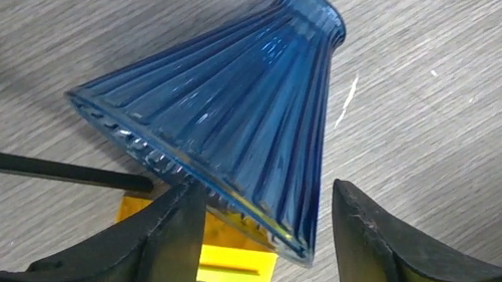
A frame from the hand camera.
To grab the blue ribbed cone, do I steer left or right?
left
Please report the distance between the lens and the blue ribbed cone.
12.2 cm
